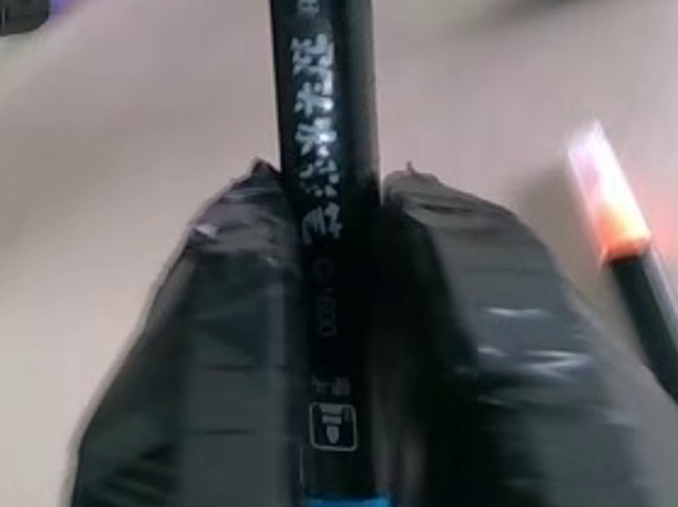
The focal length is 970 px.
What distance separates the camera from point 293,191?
94mm

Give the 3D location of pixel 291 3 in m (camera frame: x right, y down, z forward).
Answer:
(-0.004, -0.023, 0.089)

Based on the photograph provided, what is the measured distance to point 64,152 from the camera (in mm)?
288

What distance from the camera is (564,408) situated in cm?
6.3

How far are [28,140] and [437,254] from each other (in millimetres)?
245

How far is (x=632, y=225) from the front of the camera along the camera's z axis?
0.223 meters

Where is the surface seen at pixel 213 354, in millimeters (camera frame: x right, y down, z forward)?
(-9, 7, 66)

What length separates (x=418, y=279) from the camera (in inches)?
2.99

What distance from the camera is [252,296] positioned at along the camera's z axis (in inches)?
2.79

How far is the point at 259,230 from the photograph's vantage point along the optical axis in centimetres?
8.2

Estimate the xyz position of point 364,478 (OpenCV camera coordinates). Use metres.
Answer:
(0.002, 0.022, 0.098)

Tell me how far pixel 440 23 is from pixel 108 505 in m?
0.230

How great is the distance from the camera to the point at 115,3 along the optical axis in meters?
0.315

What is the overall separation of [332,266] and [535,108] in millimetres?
166

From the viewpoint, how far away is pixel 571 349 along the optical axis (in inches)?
2.64
